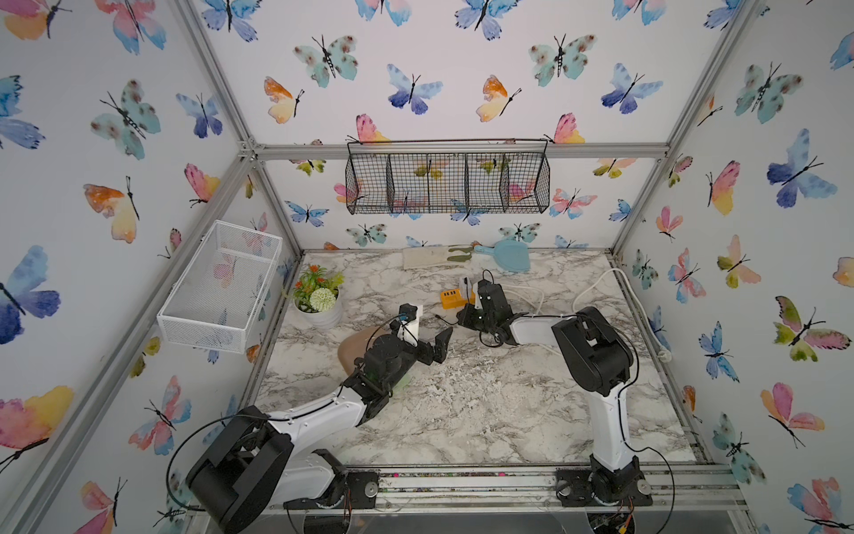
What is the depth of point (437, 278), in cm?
115.4
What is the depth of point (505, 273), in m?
1.169
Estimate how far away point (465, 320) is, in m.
0.924
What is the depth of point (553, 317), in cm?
66.4
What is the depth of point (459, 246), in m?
1.225
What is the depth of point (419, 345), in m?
0.728
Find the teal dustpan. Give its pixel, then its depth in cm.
(512, 255), 122.0 cm
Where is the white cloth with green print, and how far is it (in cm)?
(417, 257), 120.4 cm
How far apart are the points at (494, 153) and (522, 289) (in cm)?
45.2
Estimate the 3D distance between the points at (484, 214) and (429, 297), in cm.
35.1
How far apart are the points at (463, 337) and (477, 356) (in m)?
0.073
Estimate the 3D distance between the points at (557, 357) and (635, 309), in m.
0.359
